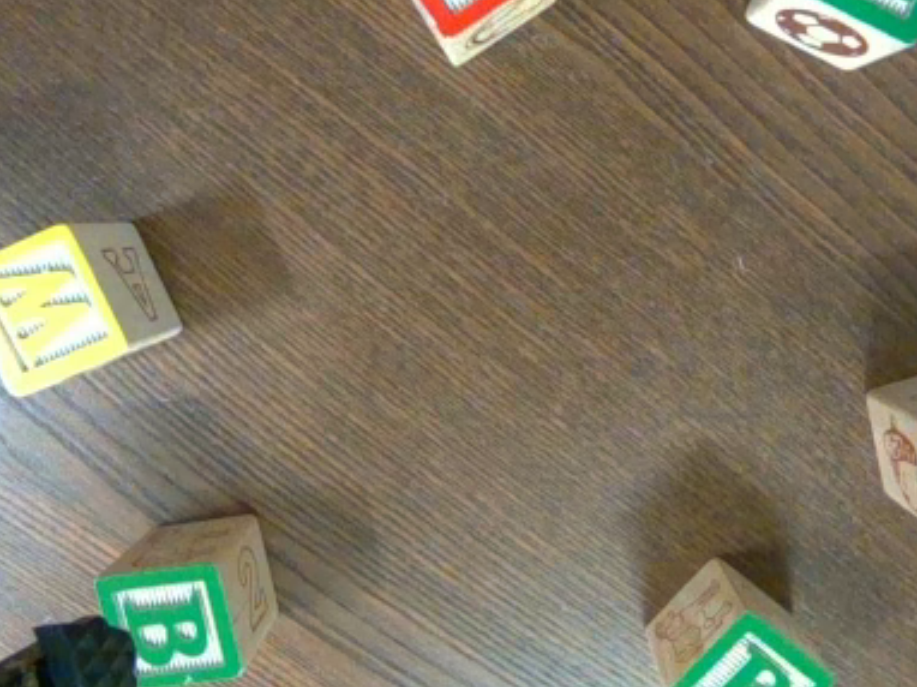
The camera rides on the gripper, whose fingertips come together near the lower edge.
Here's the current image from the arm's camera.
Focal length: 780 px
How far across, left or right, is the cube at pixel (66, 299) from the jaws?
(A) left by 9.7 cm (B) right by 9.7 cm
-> A
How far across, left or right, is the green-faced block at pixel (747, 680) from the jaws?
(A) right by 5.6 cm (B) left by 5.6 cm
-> A
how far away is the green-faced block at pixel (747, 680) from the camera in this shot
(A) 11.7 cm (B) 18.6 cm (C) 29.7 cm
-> B
